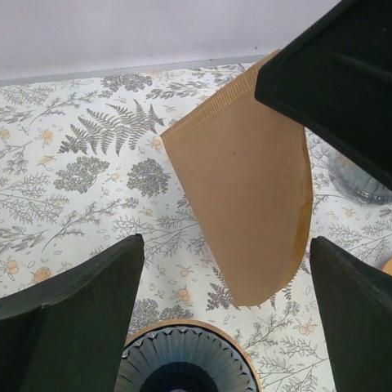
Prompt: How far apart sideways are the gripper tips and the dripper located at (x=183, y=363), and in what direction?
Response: 3.2 centimeters to the left, more or less.

